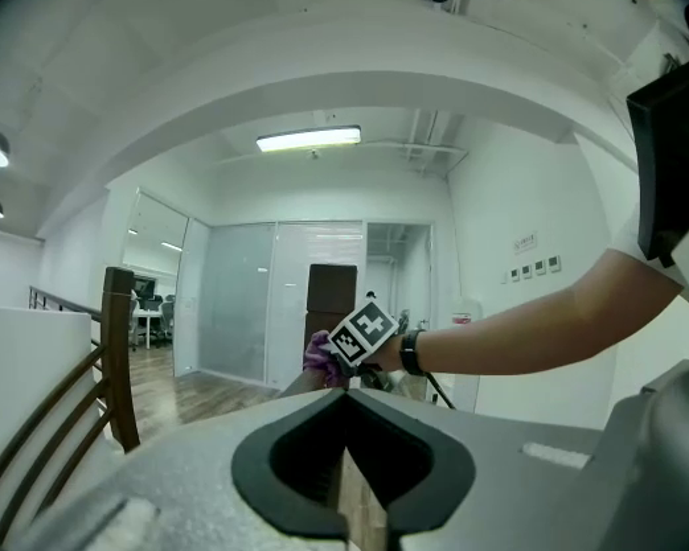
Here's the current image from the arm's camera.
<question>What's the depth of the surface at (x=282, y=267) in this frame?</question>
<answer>About 259.9cm from the camera.</answer>
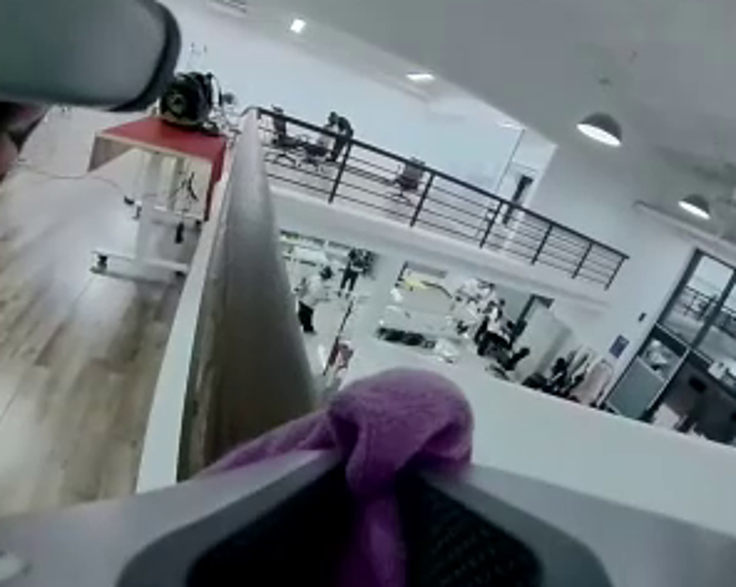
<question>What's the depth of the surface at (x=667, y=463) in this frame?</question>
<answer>About 108.6cm from the camera.</answer>
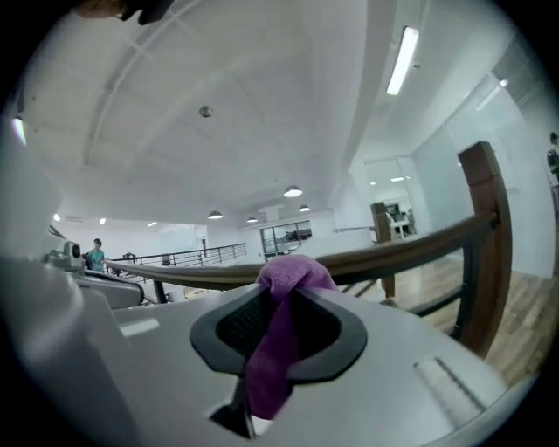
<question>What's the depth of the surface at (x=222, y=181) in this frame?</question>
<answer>About 463.8cm from the camera.</answer>
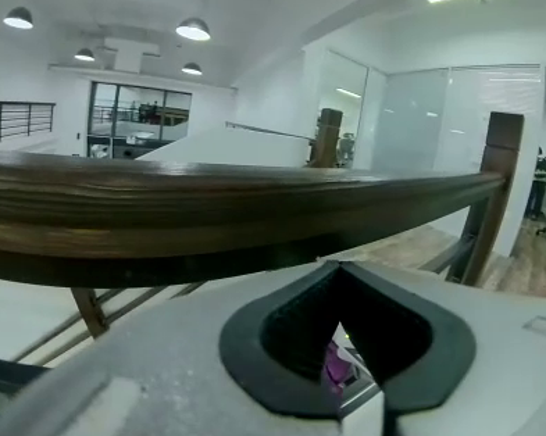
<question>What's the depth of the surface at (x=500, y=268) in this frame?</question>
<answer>About 140.7cm from the camera.</answer>
